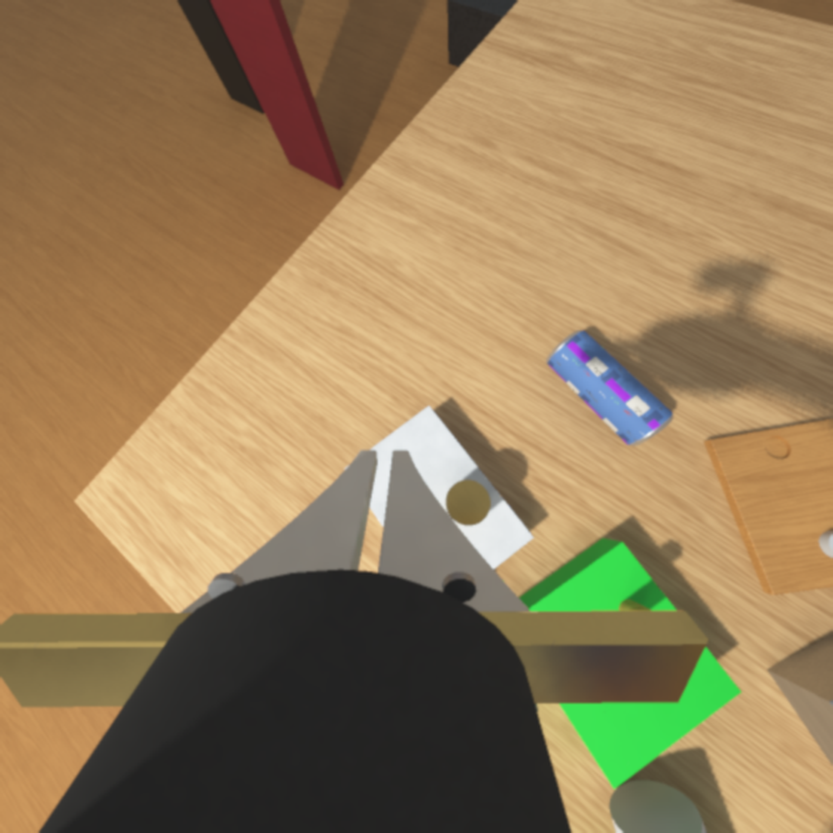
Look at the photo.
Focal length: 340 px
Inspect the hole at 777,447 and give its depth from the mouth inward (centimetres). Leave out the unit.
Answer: 0.5
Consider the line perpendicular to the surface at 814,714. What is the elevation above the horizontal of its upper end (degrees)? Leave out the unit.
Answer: 0
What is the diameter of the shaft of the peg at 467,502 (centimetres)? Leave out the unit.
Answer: 4.2
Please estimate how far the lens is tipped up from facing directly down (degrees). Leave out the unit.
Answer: 16
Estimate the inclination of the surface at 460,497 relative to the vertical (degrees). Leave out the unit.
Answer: 90
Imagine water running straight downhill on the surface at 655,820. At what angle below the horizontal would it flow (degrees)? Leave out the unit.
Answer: 90
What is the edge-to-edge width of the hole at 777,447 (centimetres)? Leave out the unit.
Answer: 2.5
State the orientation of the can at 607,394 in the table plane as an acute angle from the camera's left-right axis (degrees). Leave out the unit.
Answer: 53
